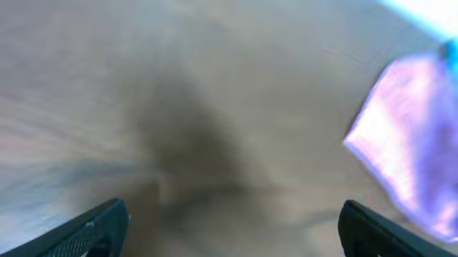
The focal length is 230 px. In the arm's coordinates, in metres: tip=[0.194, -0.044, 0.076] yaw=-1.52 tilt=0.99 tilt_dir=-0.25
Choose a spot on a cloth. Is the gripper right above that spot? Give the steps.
Cloth: at (414, 149)
Spot straight below the gripper: (178, 225)
Error right in the picture ≈ 0.334 m
Error up in the picture ≈ 0.113 m
Picture right, in the arm's axes = (cos(yaw), sin(yaw)) = (cos(-1.52), sin(-1.52)) = (0.051, -0.999)
Picture up, in the arm's axes = (-sin(yaw), cos(yaw)) = (0.999, 0.051)
Move = error right * picture right + error up * picture up = 0.334 * (0.051, -0.999) + 0.113 * (0.999, 0.051) = (0.130, -0.328) m
New position = tip + move = (0.194, -0.044) + (0.130, -0.328) = (0.324, -0.372) m
Distance to move = sqrt(0.130^2 + (-0.328)^2) = 0.353 m
Lined up (within 0.02 m)? 0.353 >= 0.02, so no
